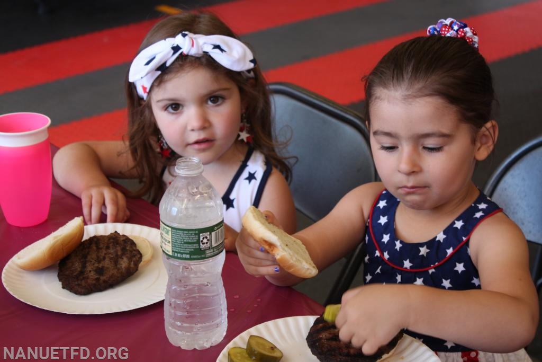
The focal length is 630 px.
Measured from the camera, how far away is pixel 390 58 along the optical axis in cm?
122

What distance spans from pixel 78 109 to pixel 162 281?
3197mm

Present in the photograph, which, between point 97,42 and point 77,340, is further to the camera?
point 97,42

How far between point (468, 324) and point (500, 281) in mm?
147

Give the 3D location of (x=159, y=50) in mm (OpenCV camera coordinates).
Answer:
(-259, -302, 1446)

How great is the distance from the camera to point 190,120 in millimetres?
1445

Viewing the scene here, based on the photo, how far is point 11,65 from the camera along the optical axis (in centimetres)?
464

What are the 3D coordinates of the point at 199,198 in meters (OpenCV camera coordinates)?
(-0.13, 0.03, 1.12)

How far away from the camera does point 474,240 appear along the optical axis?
4.12 ft

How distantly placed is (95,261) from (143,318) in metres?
0.16

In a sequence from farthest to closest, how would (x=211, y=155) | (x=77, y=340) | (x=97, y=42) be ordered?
1. (x=97, y=42)
2. (x=211, y=155)
3. (x=77, y=340)

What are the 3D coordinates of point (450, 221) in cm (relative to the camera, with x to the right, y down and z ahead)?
(37, 8, 130)

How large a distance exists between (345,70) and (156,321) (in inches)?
148

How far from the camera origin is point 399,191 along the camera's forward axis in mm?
1171

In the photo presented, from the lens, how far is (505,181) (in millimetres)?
1556

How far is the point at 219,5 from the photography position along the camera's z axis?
5945 millimetres

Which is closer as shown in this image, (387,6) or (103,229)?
(103,229)

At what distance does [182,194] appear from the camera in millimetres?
1102

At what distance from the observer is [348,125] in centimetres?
171

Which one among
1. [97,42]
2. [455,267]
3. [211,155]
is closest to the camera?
[455,267]

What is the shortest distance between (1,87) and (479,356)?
12.7ft

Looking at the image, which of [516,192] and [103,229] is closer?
[103,229]

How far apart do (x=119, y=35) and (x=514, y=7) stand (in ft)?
11.9
